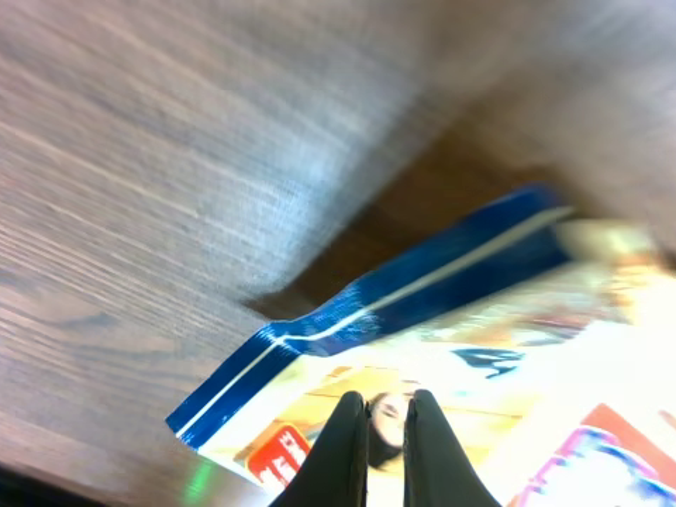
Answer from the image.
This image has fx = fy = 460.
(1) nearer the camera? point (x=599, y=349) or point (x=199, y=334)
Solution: point (x=599, y=349)
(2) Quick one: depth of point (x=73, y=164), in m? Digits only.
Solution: 0.131
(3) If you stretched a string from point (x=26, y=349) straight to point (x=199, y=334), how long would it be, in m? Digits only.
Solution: 0.092
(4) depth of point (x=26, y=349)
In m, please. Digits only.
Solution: 0.203
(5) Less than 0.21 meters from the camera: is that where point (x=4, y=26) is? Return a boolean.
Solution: true
